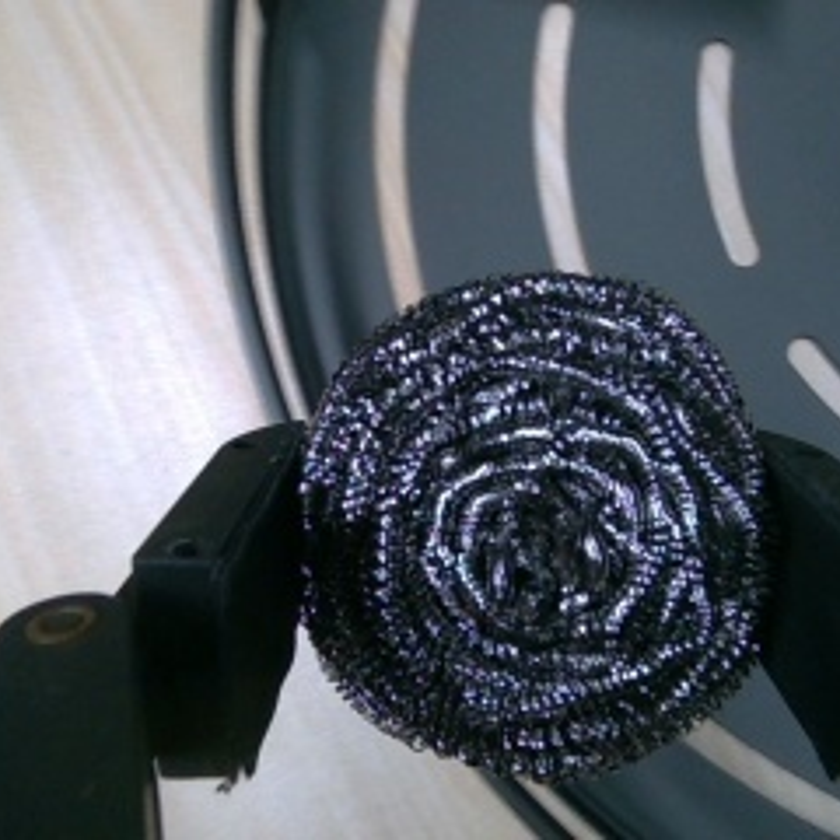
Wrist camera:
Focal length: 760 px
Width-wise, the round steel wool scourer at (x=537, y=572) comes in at 43 mm.
